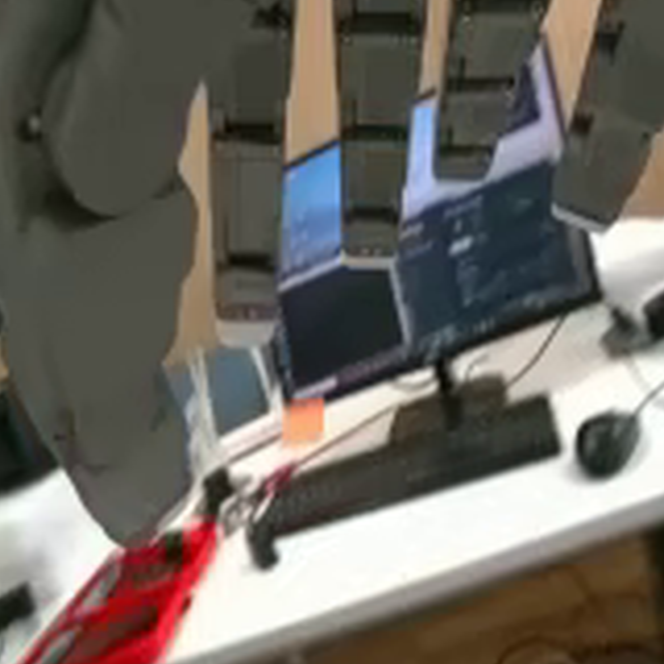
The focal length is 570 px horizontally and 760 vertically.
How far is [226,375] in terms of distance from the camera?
2.098 metres

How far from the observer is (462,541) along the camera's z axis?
0.614 meters

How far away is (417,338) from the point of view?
3.103ft

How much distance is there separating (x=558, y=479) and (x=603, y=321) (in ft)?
1.657

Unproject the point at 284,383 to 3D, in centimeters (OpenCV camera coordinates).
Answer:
(-8.4, 7.0, 101.3)

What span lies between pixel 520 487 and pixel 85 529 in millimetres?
760

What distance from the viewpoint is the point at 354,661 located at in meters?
1.806

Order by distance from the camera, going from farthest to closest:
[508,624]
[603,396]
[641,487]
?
[508,624], [603,396], [641,487]

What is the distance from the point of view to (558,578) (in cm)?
176.7

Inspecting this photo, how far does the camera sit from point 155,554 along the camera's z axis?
880mm

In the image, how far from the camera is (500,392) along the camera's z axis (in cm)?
92.3

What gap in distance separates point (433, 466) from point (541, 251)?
1.074 ft

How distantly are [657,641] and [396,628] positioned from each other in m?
0.787

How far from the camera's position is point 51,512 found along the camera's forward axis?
0.951 metres

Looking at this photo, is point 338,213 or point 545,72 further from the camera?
point 338,213

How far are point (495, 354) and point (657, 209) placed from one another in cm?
161.3

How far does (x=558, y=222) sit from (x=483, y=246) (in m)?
0.117

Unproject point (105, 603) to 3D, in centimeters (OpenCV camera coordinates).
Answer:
(-30.8, 27.9, 76.7)

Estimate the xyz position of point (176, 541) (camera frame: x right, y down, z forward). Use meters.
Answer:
(-0.236, 0.240, 0.859)

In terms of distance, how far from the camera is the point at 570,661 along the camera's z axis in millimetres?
1476

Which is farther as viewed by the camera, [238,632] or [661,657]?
[661,657]

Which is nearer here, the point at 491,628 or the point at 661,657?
the point at 661,657

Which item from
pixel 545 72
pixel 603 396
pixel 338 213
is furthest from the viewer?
pixel 338 213
